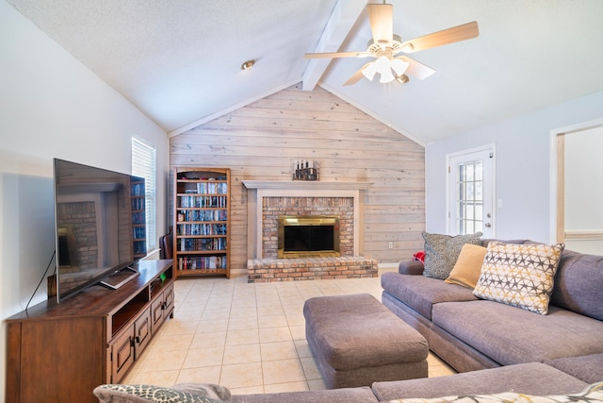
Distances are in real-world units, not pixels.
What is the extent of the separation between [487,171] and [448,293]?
271cm

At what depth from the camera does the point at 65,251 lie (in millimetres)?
1716

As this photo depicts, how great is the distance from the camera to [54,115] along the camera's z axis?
196cm

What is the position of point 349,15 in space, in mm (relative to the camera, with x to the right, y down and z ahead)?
(467, -1821, 2820)

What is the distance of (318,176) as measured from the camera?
16.6ft

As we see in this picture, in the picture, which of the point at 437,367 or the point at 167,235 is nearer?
the point at 437,367

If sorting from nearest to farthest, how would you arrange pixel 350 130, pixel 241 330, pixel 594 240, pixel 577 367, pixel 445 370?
pixel 577 367 < pixel 445 370 < pixel 241 330 < pixel 594 240 < pixel 350 130

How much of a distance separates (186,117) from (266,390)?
3758 mm

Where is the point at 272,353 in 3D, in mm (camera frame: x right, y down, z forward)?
(-230, 1216, 2305)

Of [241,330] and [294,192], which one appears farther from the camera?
[294,192]

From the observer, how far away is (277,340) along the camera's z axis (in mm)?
2520

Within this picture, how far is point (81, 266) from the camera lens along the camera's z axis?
6.13ft

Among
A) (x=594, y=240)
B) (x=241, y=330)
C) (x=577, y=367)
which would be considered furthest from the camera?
(x=594, y=240)

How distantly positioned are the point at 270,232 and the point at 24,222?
331 centimetres

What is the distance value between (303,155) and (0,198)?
12.9 ft

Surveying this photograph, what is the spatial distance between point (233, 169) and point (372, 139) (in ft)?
8.46

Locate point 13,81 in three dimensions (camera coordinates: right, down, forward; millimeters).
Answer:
(-1628, -677, 1626)

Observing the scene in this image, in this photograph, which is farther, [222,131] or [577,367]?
[222,131]

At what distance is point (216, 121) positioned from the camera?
4770 mm

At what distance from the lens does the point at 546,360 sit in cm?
141

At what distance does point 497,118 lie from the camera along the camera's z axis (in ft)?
12.9

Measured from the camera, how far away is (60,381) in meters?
1.61

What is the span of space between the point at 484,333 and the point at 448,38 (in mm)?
1991
